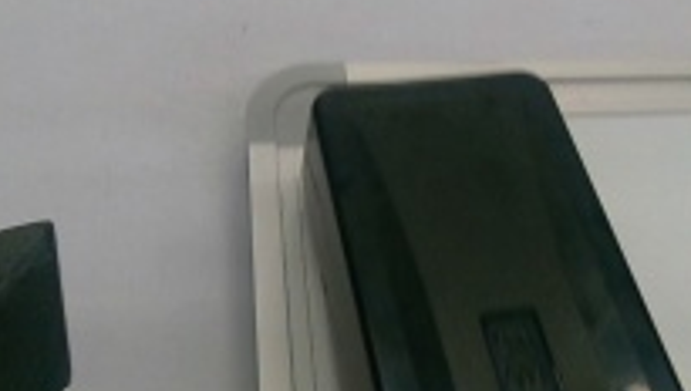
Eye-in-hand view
<question>Depth reading at the black eraser seen at (500, 345)? Write numbers in words.</question>
<answer>one hundred fifteen millimetres</answer>
<question>Depth reading at the surface at (392, 348)? Write numbers in words.</question>
<answer>one hundred fourteen millimetres</answer>
<question>Depth reading at the surface at (456, 112)? Write numbers in words.</question>
<answer>one hundred forty-two millimetres</answer>
